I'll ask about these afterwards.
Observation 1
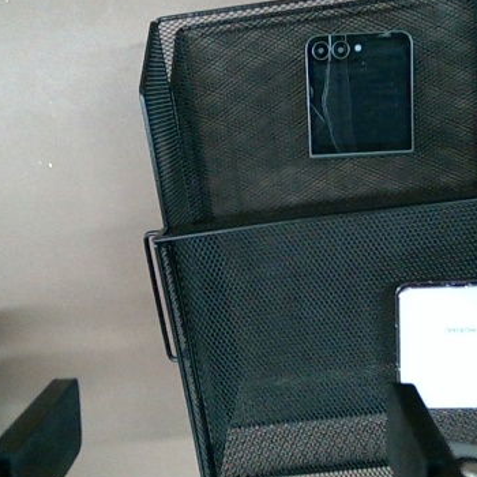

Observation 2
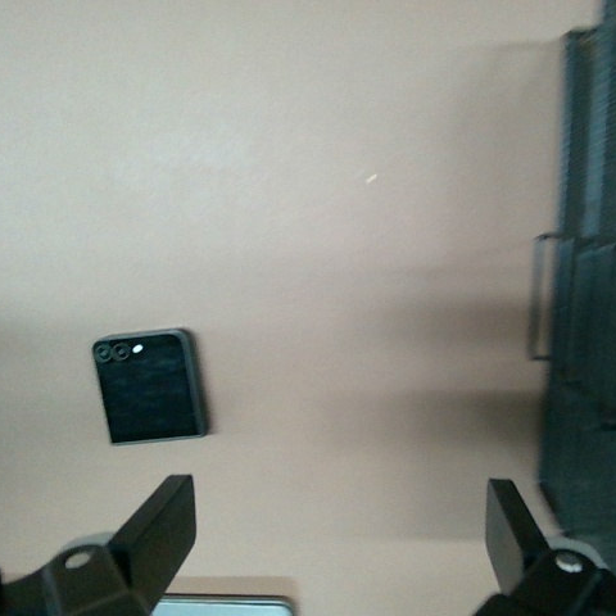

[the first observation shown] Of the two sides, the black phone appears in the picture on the right.
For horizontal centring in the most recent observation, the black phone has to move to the right.
